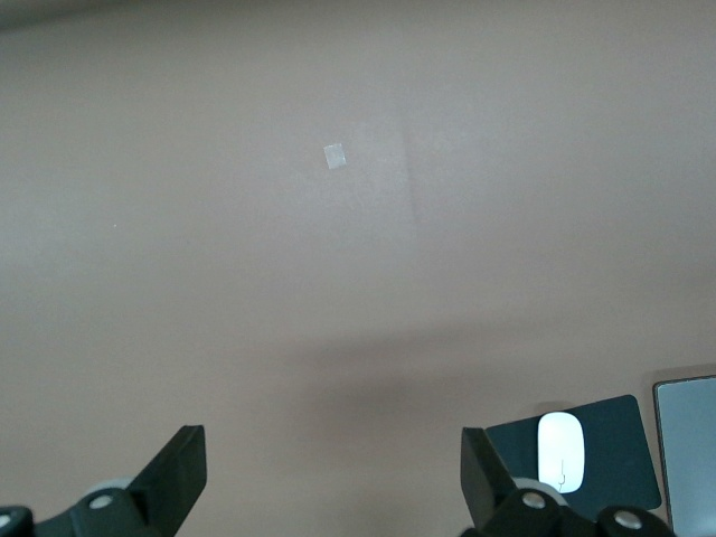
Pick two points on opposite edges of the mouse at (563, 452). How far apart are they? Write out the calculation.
Actual size ≈ 5.7 cm
Opposite edges: (538, 452), (584, 452)
Apparent size = 584 − 538 = 46 px
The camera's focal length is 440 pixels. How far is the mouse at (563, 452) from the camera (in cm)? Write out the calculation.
Depth = focal length × actual size / apparent size = 440 × 5.7 / 46 = 54.5 cm
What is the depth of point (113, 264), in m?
0.61
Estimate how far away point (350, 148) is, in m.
0.57
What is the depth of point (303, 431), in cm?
61.0
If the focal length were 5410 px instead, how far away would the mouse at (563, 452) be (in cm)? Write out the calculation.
Depth = focal length × actual size / apparent size = 5410 × 5.7 / 46 = 670.4 cm
